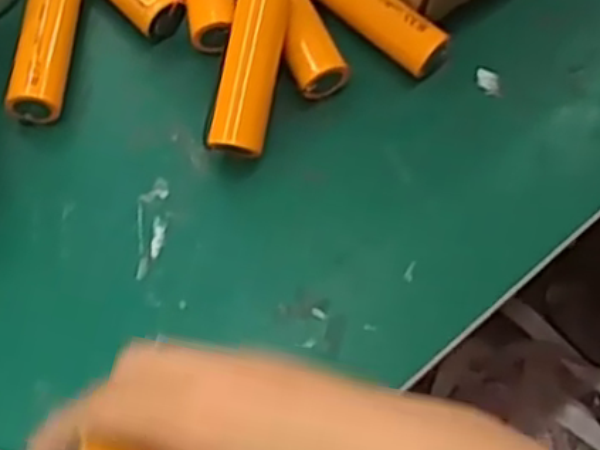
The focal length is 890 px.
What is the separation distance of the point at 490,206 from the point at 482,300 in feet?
0.13

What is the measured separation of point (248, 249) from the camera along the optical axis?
13.86 inches

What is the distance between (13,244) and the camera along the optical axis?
1.130 feet

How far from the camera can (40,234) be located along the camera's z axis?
0.35 meters

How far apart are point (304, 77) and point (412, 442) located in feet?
0.65

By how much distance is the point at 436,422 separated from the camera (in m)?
0.21

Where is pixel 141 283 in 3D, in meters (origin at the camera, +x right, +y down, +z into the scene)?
(-0.061, 0.022, 0.342)

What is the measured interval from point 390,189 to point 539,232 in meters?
0.06

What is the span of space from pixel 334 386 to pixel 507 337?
2.077 feet

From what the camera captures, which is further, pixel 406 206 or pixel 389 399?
pixel 406 206

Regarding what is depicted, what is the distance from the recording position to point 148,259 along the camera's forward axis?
34.6 centimetres

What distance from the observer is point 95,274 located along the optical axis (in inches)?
13.47

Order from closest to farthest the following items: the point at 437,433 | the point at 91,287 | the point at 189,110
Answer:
the point at 437,433 < the point at 91,287 < the point at 189,110

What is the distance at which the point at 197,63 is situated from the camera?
384 millimetres

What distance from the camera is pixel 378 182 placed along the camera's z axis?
369 mm

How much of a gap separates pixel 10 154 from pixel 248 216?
102 mm

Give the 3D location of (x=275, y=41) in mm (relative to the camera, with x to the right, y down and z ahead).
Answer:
(-10, -74, 359)

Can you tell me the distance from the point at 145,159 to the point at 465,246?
0.13m

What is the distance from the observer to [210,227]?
13.94 inches

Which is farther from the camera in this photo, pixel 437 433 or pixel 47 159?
pixel 47 159

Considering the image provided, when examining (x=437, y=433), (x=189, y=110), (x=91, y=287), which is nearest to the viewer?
(x=437, y=433)

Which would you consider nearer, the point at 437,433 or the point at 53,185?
the point at 437,433

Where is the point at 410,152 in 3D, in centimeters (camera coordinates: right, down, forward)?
(4.6, -3.1, 37.7)
